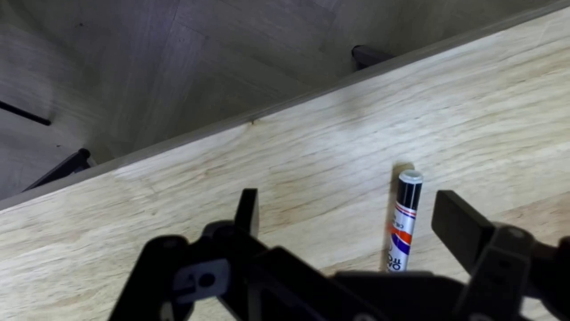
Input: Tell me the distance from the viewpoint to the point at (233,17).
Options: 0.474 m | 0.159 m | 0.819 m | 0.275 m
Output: 0.819 m
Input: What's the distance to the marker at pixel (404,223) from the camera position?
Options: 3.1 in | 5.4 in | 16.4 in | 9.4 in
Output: 9.4 in
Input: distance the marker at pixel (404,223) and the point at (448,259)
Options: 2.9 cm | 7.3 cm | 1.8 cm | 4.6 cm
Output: 7.3 cm
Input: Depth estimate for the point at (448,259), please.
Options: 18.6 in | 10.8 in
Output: 10.8 in
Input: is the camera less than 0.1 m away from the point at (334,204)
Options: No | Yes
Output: No
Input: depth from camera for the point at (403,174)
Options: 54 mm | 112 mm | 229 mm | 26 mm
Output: 229 mm
